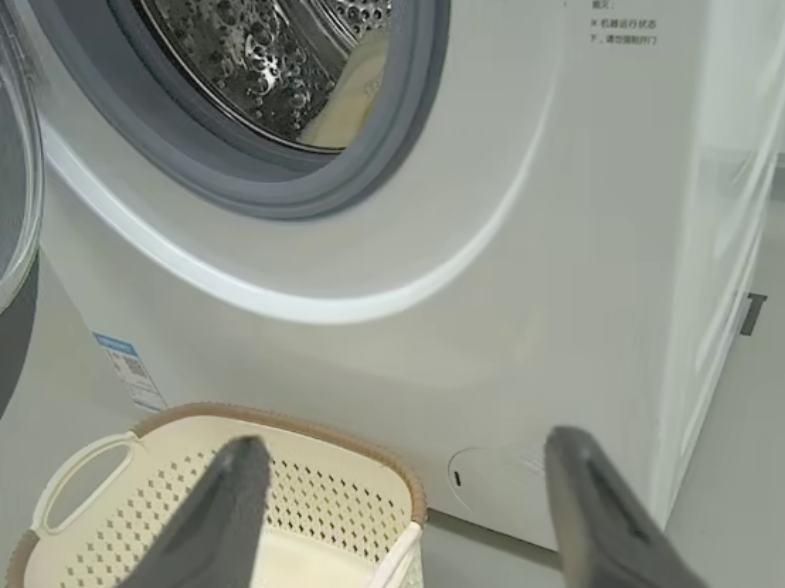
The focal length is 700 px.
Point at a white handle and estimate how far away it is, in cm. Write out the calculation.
Location: (109, 444)
Edge pixels: (32, 529), (128, 433)
Size in the image = √((128 - 32)² + (529 - 433)²) = 136 px
Real size ≈ 10.1 cm
Distance = focal length · real size / size in the image = 700 · 10.1 / 136 = 52.0 cm
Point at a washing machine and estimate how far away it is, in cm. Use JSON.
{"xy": [413, 68], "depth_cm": 36.9}
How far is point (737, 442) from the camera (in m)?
0.660
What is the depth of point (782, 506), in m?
0.601
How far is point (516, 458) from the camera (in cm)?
51.9
